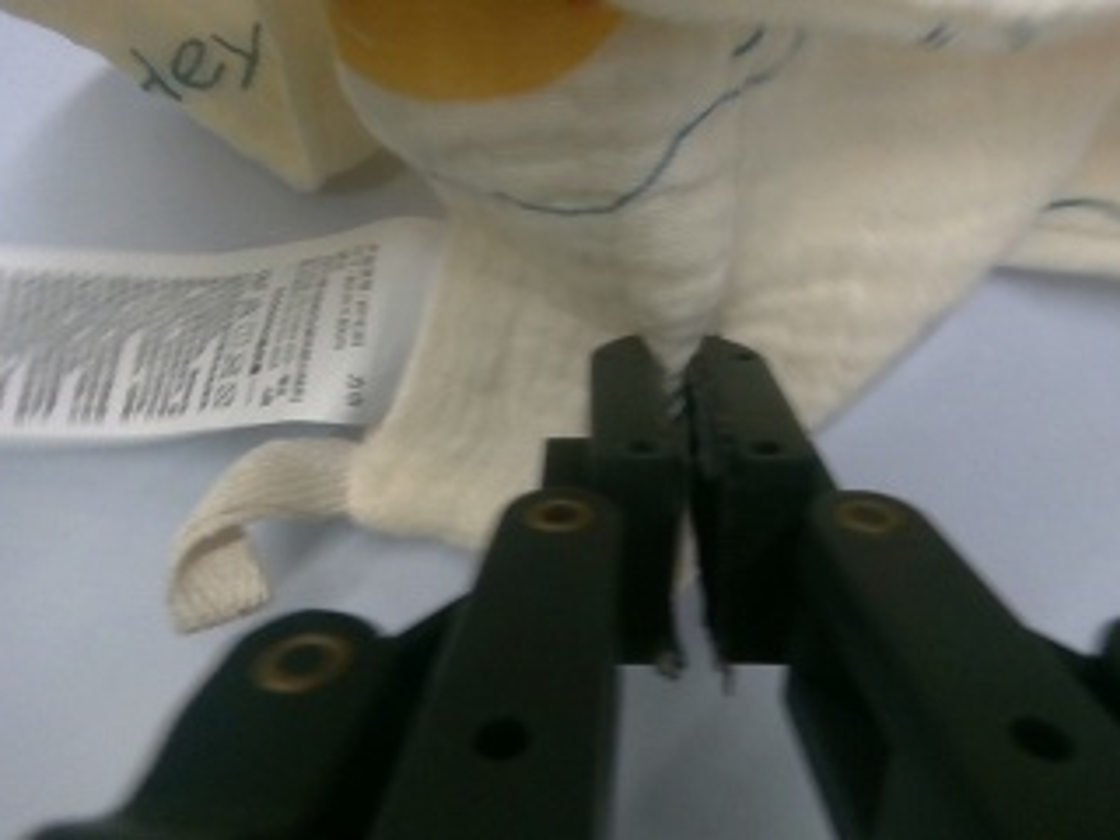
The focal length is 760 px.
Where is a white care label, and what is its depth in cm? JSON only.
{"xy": [124, 330], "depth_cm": 11.3}
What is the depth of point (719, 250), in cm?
9.9
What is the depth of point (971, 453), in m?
0.118
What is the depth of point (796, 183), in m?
0.104
